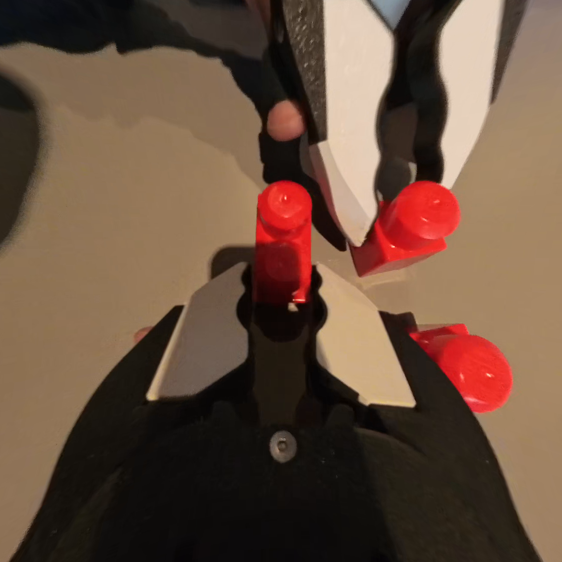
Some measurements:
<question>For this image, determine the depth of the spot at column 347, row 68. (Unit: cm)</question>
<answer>Depth: 8.5 centimetres.</answer>
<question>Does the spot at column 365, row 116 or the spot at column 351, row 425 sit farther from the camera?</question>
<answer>The spot at column 365, row 116 is the more distant one.</answer>
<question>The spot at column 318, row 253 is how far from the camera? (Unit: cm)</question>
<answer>Approximately 15.1 centimetres.</answer>
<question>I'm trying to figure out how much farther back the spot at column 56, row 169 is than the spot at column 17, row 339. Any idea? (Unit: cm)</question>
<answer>It's 2.1 centimetres deeper.</answer>
